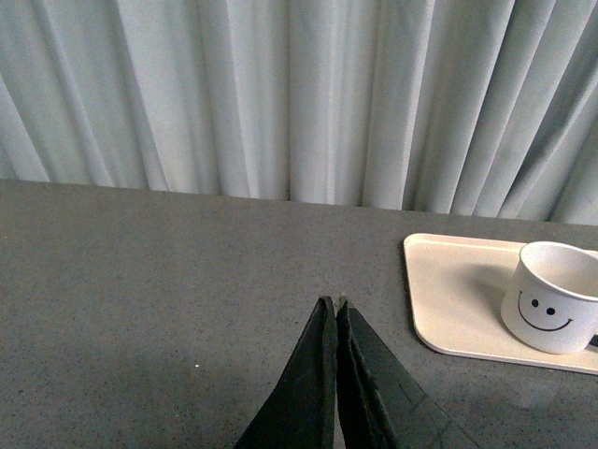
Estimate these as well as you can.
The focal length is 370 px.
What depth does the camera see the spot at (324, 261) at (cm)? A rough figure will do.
About 53cm.
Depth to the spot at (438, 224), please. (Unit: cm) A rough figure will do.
About 63cm.
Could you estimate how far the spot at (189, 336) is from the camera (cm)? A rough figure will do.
About 41cm.
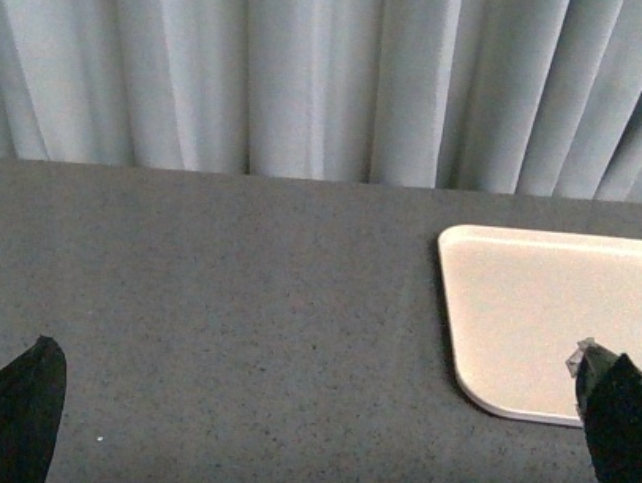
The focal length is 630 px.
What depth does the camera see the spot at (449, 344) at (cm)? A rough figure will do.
About 48cm.
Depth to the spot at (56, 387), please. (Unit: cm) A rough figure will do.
About 9cm.
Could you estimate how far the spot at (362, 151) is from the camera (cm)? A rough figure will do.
About 69cm.
